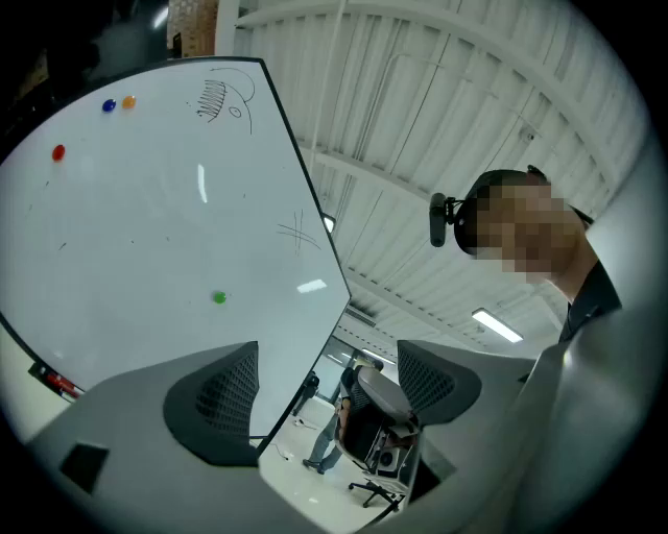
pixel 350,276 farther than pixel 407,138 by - 158.2 centimeters
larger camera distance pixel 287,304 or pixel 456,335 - Pixel 456,335
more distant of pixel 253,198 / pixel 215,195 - Pixel 253,198
